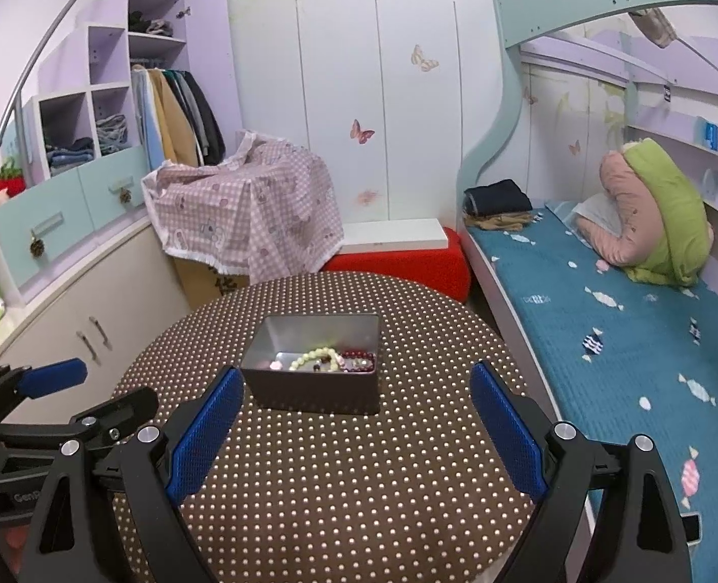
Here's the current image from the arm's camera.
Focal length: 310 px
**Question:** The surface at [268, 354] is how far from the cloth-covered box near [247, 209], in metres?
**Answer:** 0.676 metres

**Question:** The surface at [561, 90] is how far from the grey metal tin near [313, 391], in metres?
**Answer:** 1.856 metres

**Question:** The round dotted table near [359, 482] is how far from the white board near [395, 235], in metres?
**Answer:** 1.350 metres

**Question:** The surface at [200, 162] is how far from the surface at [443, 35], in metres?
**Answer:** 1.343 metres

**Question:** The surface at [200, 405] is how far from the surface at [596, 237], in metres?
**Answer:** 1.542 metres

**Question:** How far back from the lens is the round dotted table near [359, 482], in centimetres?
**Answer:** 25.1 centimetres

